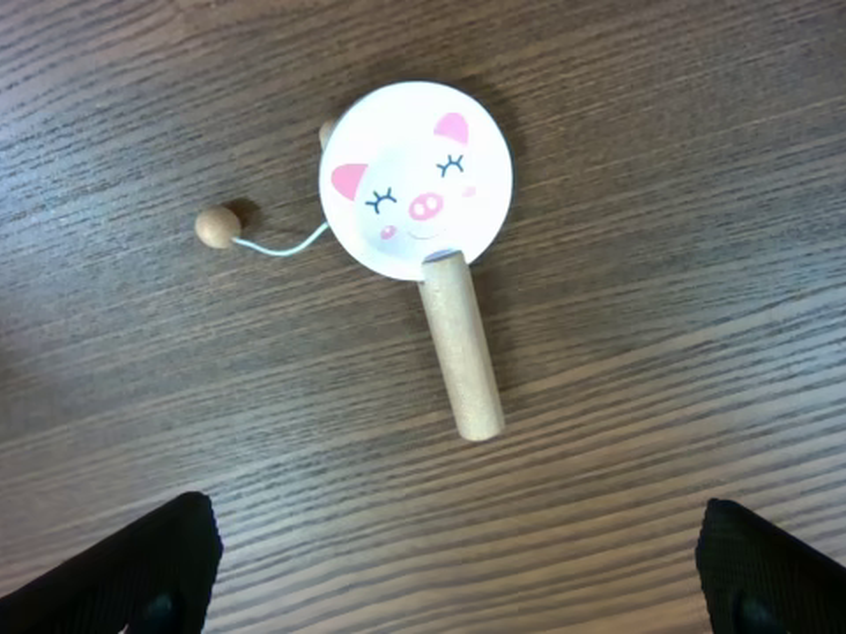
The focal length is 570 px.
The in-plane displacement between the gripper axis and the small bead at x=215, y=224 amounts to 6.6 cm left and 2.9 cm up.
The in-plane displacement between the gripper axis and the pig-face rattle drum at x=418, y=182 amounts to 1.0 cm left and 4.1 cm up.
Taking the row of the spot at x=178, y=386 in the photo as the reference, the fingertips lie below it.
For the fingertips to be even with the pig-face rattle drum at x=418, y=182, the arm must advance 7.5 cm.
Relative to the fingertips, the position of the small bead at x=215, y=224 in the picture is higher.
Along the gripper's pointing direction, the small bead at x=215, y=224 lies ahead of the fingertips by 8.0 cm.
